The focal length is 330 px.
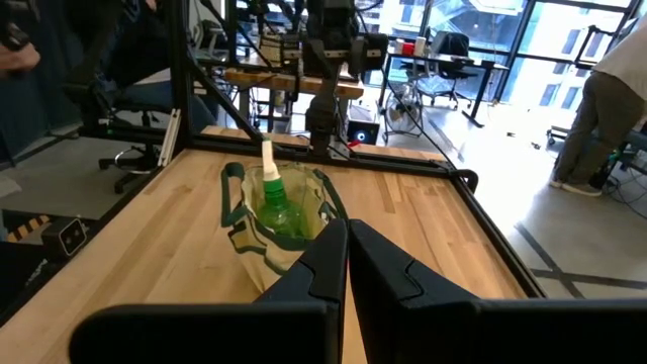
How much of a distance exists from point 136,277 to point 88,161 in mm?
2481

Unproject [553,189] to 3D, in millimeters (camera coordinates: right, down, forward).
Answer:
(2062, 78, 2896)

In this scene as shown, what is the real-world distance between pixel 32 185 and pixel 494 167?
12.176 ft

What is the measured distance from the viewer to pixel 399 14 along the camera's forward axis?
12.892 feet

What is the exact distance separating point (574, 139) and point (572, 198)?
50.7 cm

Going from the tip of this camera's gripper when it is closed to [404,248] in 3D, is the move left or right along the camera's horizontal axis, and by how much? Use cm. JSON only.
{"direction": "right", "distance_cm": 14.4}

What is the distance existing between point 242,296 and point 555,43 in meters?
4.887

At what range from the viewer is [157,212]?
0.615 m

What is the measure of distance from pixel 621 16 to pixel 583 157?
7.199 ft

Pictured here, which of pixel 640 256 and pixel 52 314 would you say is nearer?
pixel 52 314

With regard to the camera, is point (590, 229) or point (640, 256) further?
point (590, 229)

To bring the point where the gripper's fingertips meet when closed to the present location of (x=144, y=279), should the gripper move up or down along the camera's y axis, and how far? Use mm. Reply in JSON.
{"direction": "down", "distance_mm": 125}

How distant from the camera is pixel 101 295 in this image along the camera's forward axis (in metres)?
0.440

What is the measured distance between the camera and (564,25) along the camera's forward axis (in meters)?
3.820

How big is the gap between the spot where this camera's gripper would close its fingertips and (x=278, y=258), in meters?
0.293

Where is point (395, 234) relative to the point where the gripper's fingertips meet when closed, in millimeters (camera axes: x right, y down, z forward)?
(135, 86, 538)

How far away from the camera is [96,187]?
2.167 metres

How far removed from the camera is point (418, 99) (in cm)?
375.7

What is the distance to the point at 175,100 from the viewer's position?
802 mm

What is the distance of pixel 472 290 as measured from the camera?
53.2cm

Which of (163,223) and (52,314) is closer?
(52,314)

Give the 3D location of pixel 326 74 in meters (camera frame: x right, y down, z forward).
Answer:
(0.007, -0.171, 0.528)

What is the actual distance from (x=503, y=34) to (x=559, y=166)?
1.991 m

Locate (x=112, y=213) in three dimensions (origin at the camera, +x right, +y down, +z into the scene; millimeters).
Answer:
(-382, 60, 596)

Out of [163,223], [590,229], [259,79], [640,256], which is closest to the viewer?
[163,223]

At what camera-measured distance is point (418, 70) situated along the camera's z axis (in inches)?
151.13

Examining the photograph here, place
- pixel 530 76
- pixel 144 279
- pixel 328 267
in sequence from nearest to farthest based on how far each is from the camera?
pixel 328 267
pixel 144 279
pixel 530 76
